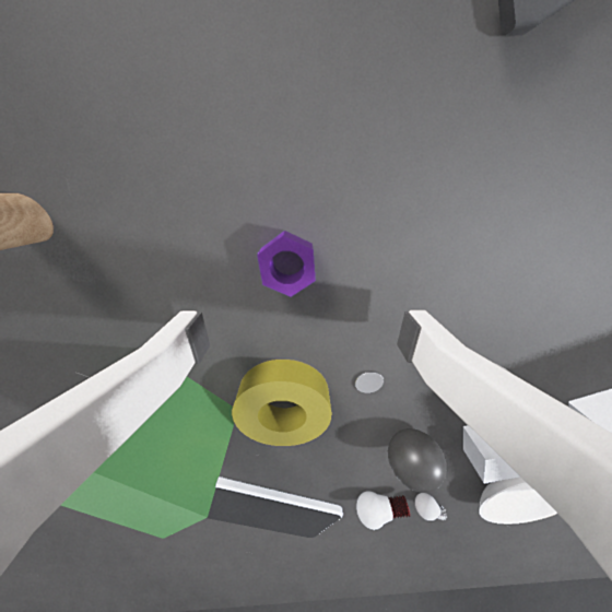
Quick one: the block @ [163, 466] or the bulb @ [380, 508], which is farther out from the camera?
The bulb
is the camera less than 12 in away from the coin @ [368, 381]
(yes/no)
Yes
whether the spot at [554, 89] is farther from the viewer than the phone @ [271, 509]
(yes/no)
No
Which one is more in the foreground, the ball @ [416, 460] or the nut @ [283, 279]?
The nut
Looking at this photo, what's the depth of the spot at [203, 578]?
14.1 in
I'm trying to tell which is farther from the camera, the spot at [81, 544] or the spot at [243, 604].
The spot at [243, 604]
How far away does the spot at [176, 165] sit from the point where this was shot?
3.8 in
